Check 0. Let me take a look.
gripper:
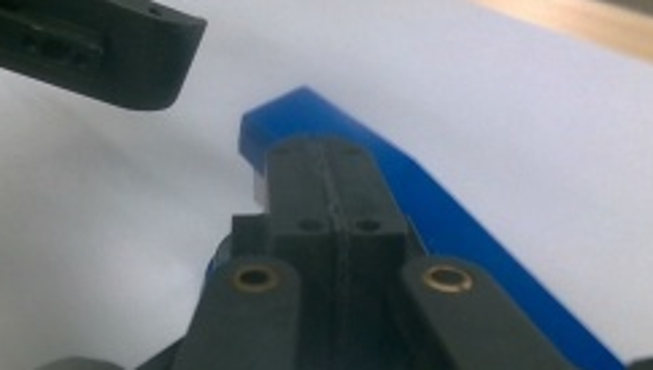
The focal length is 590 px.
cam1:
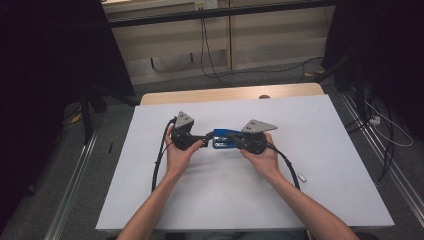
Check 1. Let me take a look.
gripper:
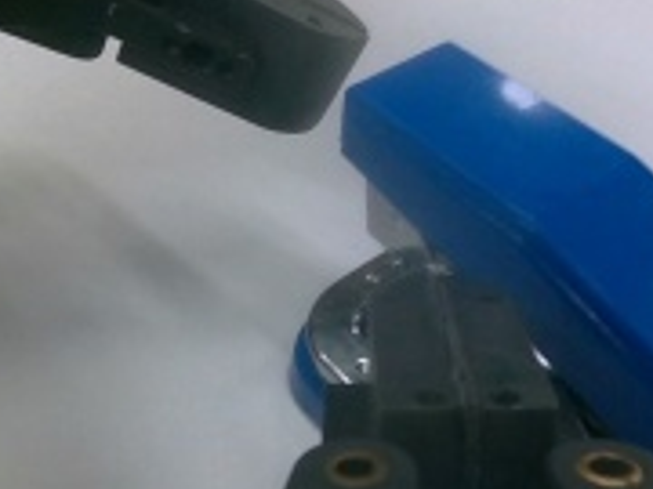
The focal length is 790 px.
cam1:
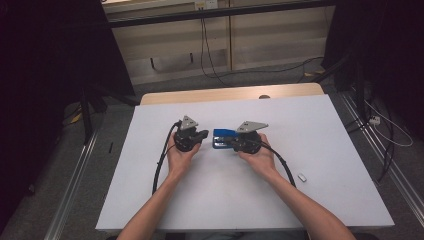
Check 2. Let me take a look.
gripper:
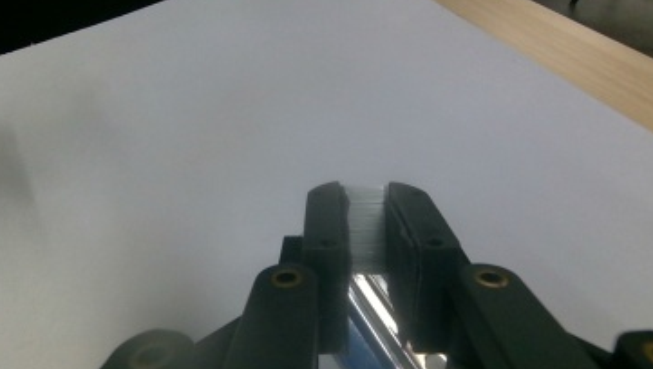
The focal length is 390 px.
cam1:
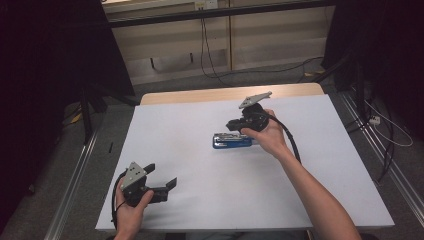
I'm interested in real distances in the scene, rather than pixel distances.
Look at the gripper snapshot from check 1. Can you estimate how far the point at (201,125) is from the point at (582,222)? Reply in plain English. As the crow flies, the point at (582,222) to the point at (201,125) is 14.4 cm.
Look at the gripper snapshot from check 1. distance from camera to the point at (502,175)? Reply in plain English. From where the picture was taken, the point at (502,175) is about 11.0 cm away.
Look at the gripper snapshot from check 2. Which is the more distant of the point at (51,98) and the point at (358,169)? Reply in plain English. Seen from the camera, of the point at (51,98) and the point at (358,169) the further one is the point at (51,98).
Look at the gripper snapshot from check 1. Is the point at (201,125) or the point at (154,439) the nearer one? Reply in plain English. Of the point at (201,125) and the point at (154,439), nearest the camera position is the point at (154,439).
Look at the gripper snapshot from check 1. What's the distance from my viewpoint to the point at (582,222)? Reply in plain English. The z-distance from the camera to the point at (582,222) is 10.4 cm.
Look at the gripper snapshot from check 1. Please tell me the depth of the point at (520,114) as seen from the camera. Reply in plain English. The depth of the point at (520,114) is 11.6 cm.
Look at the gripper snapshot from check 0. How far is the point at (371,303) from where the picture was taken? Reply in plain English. In camera coordinates, the point at (371,303) has a depth of 7.5 cm.
